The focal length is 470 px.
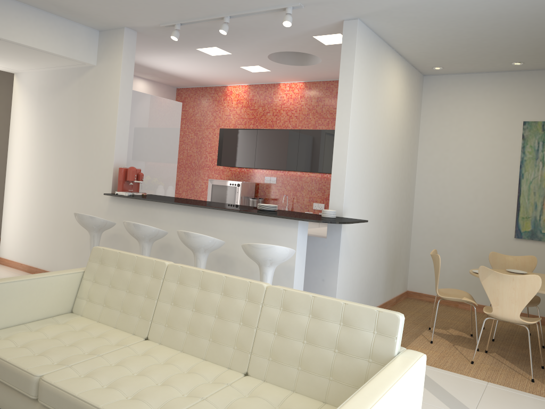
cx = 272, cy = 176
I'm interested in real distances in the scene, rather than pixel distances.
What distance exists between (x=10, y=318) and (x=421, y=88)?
225 inches

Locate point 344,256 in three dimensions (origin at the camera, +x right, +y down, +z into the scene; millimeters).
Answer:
(723, 811, 4761)

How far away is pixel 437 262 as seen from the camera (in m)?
4.86

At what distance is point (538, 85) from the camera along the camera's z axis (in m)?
5.99

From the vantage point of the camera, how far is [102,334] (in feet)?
10.0

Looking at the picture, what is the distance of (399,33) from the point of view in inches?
199

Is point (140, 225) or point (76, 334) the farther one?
point (140, 225)

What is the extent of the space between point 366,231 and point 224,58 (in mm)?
3247

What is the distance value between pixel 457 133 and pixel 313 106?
2.30m

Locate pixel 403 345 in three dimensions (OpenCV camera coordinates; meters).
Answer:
(1.30, 1.67, 4.67)

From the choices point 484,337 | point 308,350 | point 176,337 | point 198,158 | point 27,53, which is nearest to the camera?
point 308,350

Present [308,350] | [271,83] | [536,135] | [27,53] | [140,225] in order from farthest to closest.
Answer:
[271,83], [536,135], [27,53], [140,225], [308,350]

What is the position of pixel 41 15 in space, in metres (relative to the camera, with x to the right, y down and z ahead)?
(-2.56, -1.78, 5.21)

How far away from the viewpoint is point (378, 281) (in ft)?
18.6

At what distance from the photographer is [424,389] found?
144 inches

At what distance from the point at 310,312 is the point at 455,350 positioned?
2.82 metres

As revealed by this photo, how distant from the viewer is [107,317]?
3.23 m

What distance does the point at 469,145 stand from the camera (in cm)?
640

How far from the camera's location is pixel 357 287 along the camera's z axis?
5.12 metres

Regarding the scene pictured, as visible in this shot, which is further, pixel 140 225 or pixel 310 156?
pixel 310 156

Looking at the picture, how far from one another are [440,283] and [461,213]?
1.01 m

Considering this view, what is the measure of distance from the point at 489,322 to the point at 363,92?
3269 millimetres
